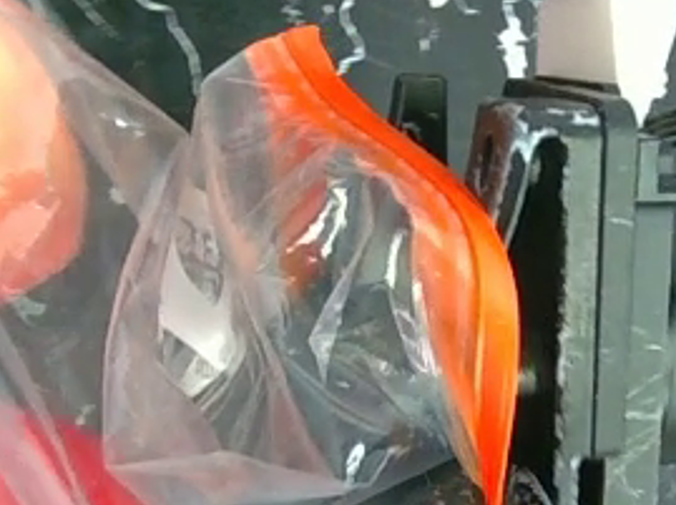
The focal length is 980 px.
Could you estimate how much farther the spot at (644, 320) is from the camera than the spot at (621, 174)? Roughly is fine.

It's 24 mm deeper.

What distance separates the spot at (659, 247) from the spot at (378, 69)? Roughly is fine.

Around 195 mm.

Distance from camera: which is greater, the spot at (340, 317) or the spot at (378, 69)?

I'd go with the spot at (378, 69).

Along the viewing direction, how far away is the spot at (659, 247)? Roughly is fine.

151 mm, roughly.

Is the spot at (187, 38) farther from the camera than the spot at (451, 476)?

Yes.

